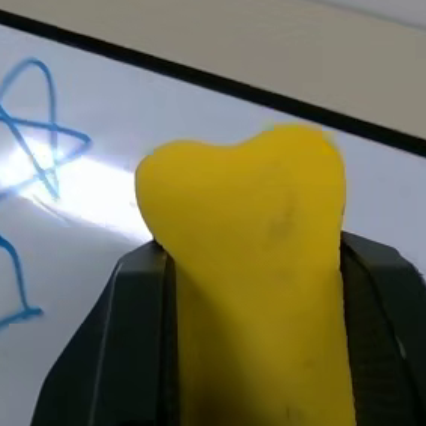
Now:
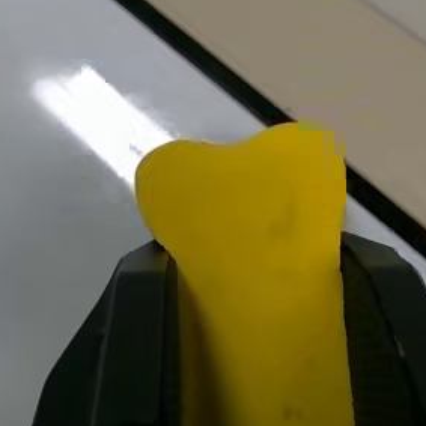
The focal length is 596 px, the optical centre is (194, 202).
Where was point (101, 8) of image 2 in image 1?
out of view
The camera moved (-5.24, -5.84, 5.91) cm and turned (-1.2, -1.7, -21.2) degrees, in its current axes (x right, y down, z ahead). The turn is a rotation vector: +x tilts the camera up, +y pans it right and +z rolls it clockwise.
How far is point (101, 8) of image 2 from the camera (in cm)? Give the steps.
Same point in image 1: out of view, so can't triangulate
Depth by eye ≈ 13.9 cm
